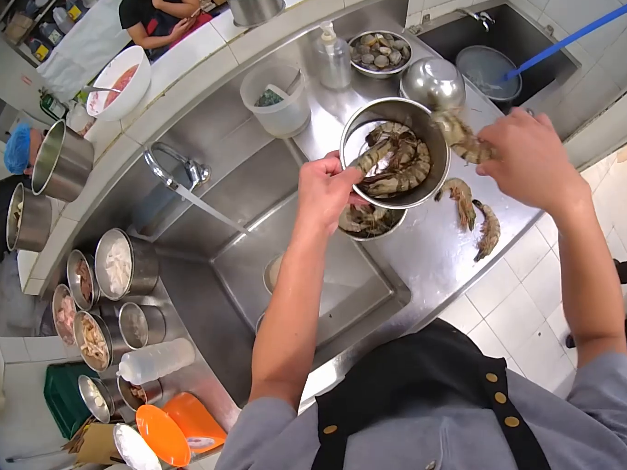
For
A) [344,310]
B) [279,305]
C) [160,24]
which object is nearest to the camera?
[279,305]

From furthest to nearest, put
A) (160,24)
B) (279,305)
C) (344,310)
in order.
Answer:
(160,24), (344,310), (279,305)

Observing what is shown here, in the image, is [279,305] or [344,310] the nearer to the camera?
[279,305]

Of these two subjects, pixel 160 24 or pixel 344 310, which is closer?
pixel 344 310

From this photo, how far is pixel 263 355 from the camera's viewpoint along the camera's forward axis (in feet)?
1.163

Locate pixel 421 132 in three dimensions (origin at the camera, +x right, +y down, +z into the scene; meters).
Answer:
(0.176, -0.171, 0.430)

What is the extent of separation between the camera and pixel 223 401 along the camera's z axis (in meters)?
0.598

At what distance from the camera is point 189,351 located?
611 millimetres

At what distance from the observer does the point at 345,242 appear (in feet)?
3.337

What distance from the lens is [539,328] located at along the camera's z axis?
119.2 cm

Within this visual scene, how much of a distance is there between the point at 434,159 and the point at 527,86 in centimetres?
88.7

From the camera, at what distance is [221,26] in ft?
1.656

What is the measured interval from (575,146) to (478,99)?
613 millimetres

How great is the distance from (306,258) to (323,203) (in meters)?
0.068

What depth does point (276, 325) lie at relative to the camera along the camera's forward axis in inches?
13.83

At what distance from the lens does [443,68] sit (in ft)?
1.729

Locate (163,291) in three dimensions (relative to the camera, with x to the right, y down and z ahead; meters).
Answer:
(-0.409, 0.151, 0.680)

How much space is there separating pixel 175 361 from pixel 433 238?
646mm

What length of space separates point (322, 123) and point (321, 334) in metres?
0.660

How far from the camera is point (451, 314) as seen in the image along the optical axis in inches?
49.00

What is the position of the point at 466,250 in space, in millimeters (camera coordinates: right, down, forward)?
(338, 37, 567)

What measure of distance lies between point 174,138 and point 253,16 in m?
0.369
